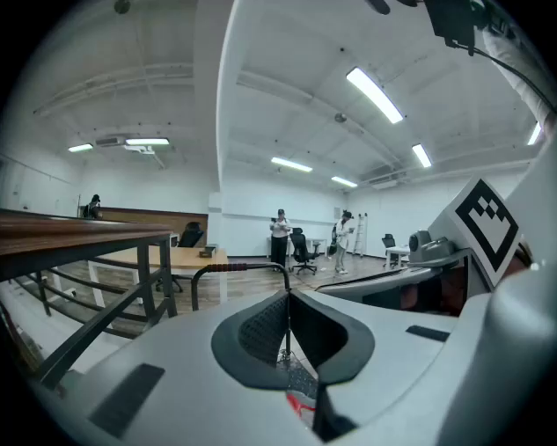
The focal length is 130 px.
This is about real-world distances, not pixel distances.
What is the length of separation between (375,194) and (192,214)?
698.3 cm

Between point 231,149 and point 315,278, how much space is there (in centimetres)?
417.1

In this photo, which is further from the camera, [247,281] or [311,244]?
[311,244]

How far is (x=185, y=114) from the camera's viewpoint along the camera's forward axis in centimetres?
214.3

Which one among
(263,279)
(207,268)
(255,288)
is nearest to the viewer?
(207,268)

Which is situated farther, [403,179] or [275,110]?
[403,179]

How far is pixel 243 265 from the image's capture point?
664mm

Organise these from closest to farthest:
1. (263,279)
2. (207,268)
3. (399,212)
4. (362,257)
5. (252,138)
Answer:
(207,268) → (263,279) → (252,138) → (399,212) → (362,257)

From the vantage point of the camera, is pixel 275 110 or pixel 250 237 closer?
pixel 275 110

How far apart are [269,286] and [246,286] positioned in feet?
1.37

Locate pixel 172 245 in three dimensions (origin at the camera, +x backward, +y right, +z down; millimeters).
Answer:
(-3154, -2932, 628)

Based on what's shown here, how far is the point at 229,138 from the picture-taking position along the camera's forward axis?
3204 millimetres

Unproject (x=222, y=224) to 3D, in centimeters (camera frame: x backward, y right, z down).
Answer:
(-422.7, -185.7, 5.7)

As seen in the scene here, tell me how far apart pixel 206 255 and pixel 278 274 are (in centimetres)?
225.3

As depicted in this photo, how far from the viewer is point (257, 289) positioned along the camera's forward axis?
2.13m

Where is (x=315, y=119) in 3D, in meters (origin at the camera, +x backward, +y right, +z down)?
(-2.379, 0.771, -2.247)

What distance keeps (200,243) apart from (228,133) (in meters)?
3.30

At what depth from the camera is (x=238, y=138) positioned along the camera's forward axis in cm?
324.1

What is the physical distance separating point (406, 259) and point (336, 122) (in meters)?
4.96

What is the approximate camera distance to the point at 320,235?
18.572 feet

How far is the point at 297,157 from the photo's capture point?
13.178 feet

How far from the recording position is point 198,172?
386.6cm

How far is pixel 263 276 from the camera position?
9.176ft
